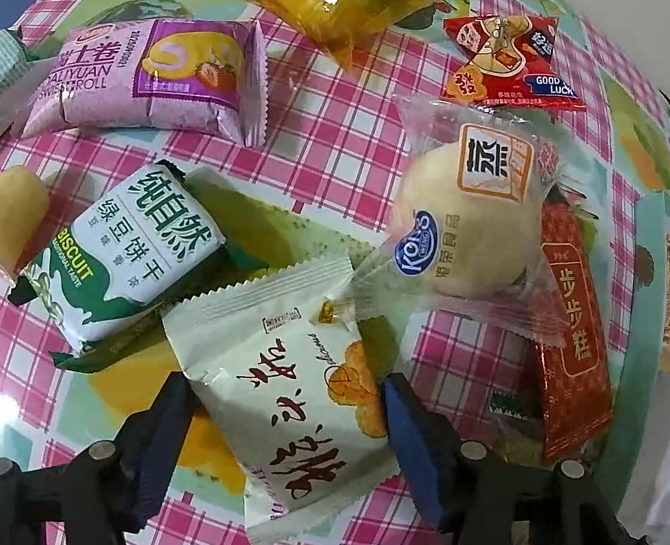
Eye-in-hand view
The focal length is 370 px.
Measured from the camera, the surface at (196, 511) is 107 millimetres away.
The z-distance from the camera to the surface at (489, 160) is 102 millimetres.
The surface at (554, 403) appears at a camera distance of 124 millimetres.
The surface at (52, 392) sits 104 millimetres from the camera.
